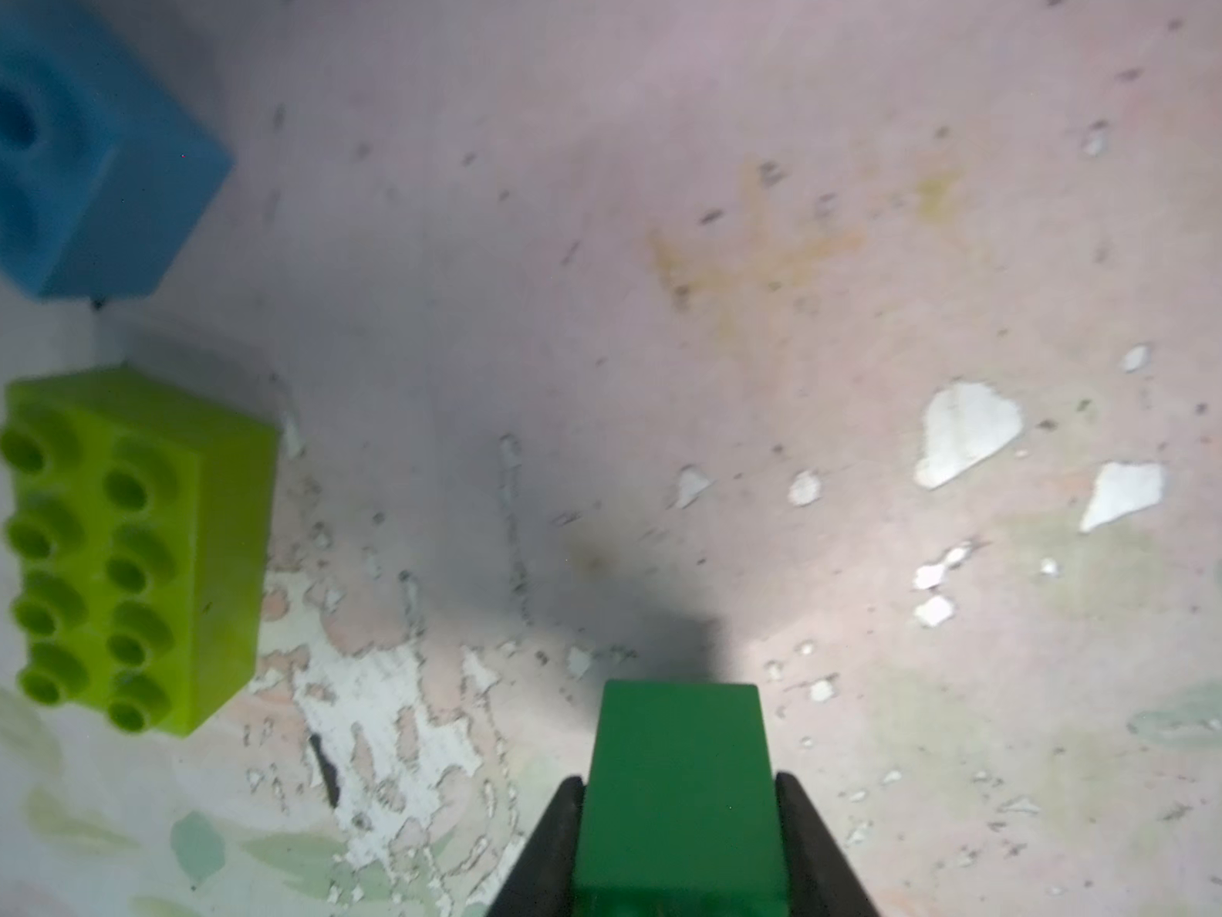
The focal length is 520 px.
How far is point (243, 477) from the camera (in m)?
0.098
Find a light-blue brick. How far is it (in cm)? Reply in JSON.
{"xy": [74, 151], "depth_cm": 7.2}
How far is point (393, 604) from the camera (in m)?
0.117
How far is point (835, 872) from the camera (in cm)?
6.9
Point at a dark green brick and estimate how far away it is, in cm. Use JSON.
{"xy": [680, 736], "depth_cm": 9.1}
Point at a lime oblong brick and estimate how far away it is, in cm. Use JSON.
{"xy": [137, 553], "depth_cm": 9.1}
